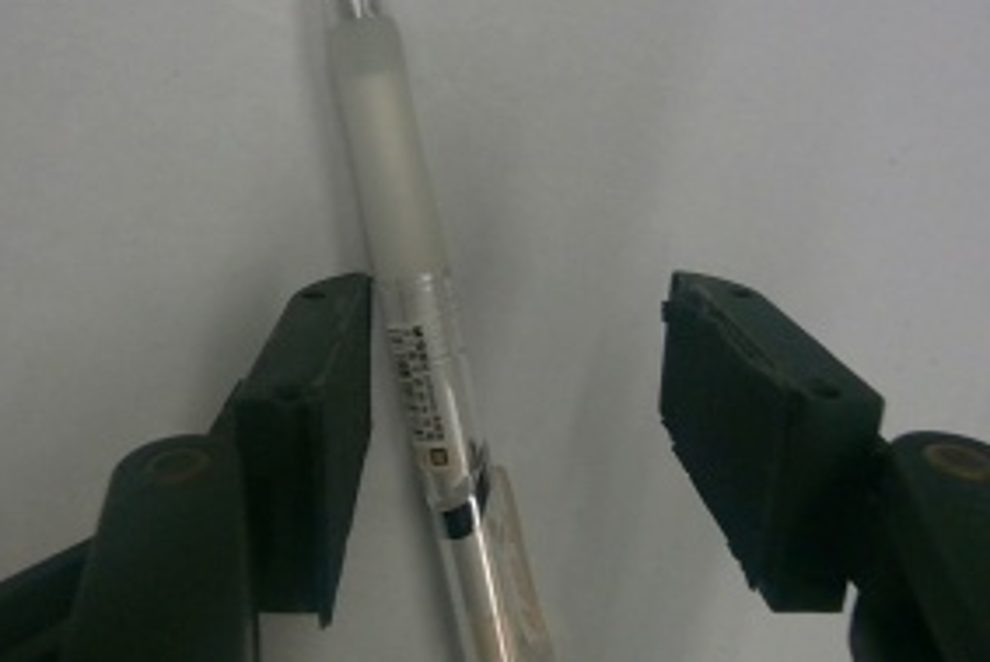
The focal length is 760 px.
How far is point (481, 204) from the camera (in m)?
0.13
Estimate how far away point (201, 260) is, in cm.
11.5
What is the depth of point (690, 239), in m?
0.14
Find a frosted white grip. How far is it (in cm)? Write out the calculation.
Position in the image: (393, 159)
Opposite edges: (357, 23), (412, 270)
Apparent size = √((412 - 357)² + (270 - 23)²) = 253 px
Real size ≈ 3.8 cm
Distance from the camera = focal length × real size / apparent size = 760 × 3.8 / 253 = 11.4 cm
